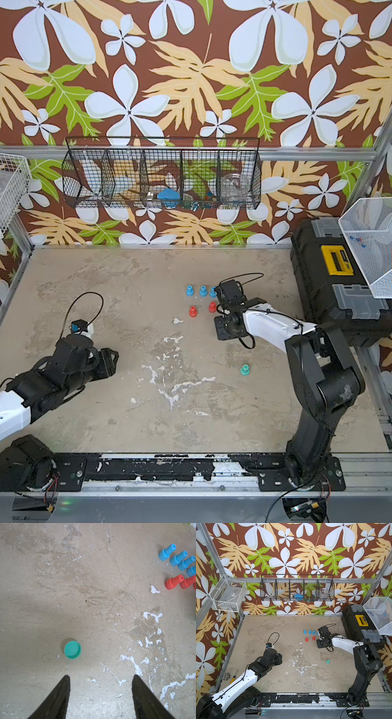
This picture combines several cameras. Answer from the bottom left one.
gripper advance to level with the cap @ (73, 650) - 7.3cm
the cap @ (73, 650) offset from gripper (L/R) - left 4.7cm
